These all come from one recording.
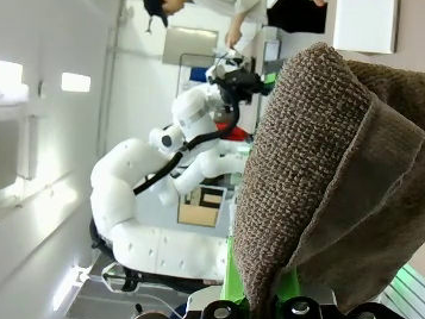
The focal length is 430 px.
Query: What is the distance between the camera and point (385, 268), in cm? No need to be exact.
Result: 15 cm
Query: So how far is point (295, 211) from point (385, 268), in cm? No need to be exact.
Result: 6 cm
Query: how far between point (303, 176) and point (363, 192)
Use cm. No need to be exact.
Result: 2 cm
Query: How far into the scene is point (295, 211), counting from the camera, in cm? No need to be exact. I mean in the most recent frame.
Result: 11 cm
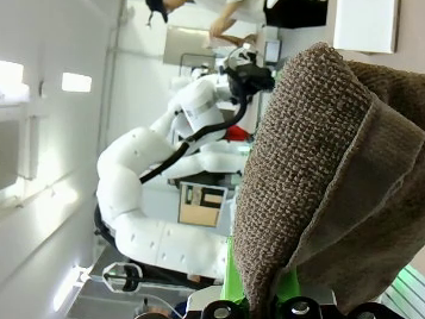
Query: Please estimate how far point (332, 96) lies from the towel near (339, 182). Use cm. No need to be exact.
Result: 2 cm
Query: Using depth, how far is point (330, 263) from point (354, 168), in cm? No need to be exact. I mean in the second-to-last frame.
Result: 4 cm
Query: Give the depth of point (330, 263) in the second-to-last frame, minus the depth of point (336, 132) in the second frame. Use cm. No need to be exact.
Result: 3 cm
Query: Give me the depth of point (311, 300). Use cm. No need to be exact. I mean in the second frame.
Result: 10 cm
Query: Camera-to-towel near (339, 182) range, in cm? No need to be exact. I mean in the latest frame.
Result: 11 cm
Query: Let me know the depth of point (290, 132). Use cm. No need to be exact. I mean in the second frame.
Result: 11 cm
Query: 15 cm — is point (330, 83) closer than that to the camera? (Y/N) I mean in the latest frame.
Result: Y
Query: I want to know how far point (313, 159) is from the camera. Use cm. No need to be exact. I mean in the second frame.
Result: 10 cm
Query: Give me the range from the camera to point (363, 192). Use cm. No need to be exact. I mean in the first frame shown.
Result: 11 cm
